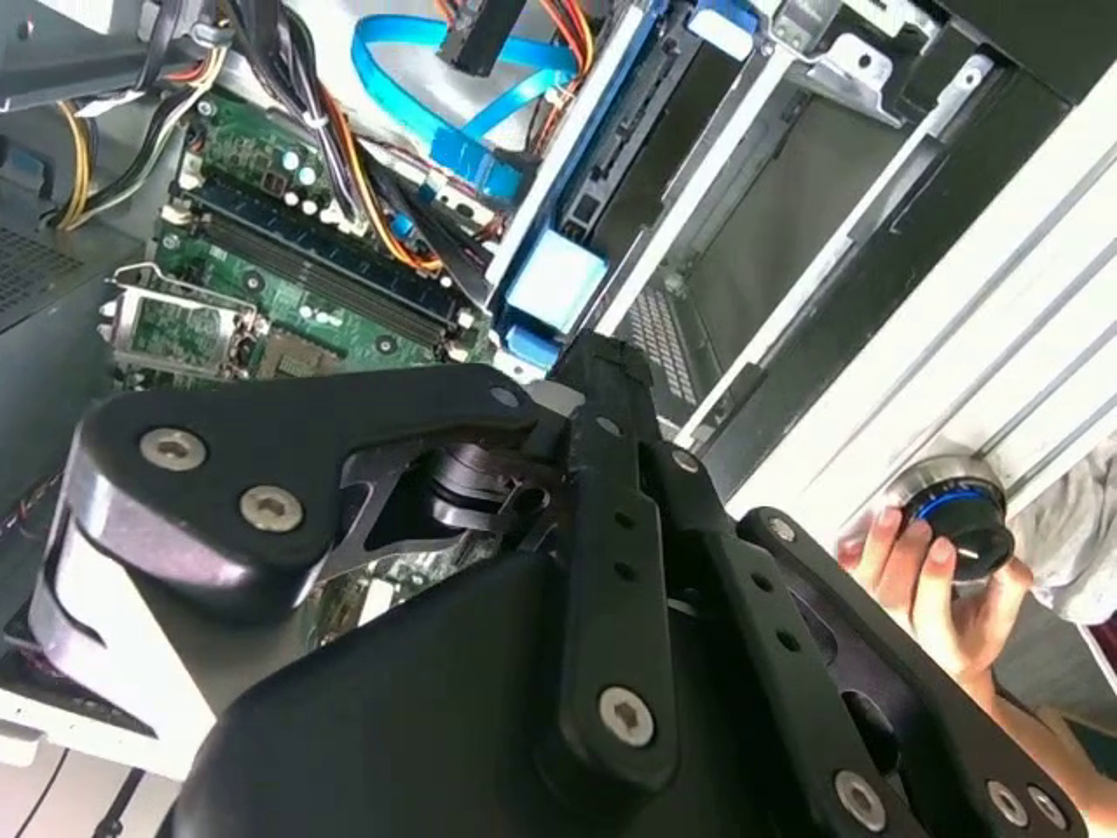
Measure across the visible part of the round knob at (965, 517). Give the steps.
Real size: about 7.5 cm
Endpoints: (921, 461), (1001, 564)
Apparent size = sqrt((1001 - 921)^2 + (564 - 461)^2) = 130 px
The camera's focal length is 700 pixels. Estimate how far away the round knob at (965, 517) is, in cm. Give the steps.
Distance = focal length * real size / apparent size = 700 * 7.5 / 130 = 40.4 cm
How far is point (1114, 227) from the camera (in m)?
0.356
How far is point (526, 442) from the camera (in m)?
0.112
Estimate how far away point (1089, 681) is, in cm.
185.4
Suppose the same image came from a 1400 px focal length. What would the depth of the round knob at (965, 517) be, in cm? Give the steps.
Distance = focal length * real size / apparent size = 1400 * 7.5 / 130 = 80.8 cm
